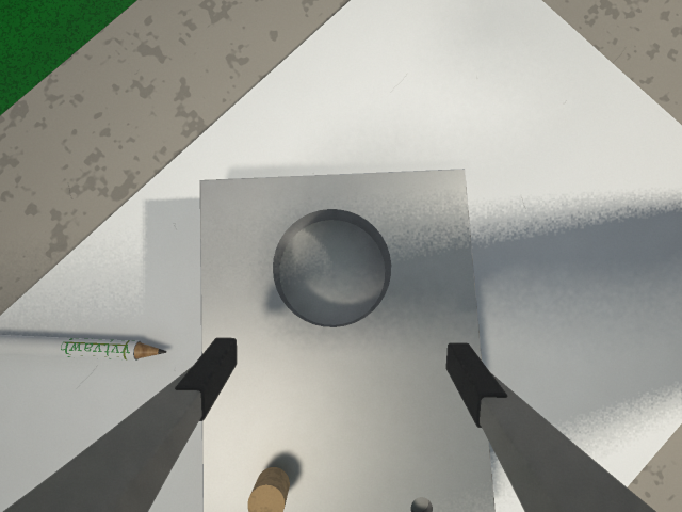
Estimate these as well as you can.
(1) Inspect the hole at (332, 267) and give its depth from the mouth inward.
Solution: Roughly 2.3 cm.
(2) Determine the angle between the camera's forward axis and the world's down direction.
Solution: Roughly 7 degrees.
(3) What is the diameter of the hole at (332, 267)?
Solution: Roughly 5.2 cm.
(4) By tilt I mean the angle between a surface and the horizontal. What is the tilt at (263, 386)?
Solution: Roughly 0 degrees.
